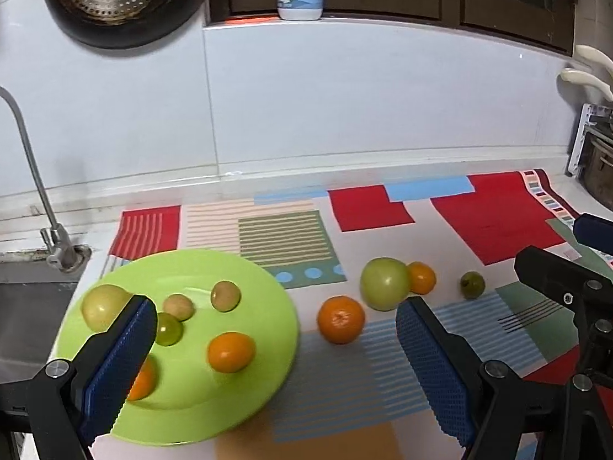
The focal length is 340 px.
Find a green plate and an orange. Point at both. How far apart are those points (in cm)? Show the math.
Green plate: at (196, 402), depth ≈ 22.4 cm
Orange: at (340, 317), depth ≈ 26.6 cm
Difference in the image plane ≈ 12.8 cm
Depth difference = 26.6 - 22.4 = 4.2 cm
Total distance = √(difference in the image plane² + depth difference²) = √(12.8² + 4.2²) = 13.5 cm
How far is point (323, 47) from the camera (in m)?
0.402
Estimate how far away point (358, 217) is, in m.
0.444
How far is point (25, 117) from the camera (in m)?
0.383
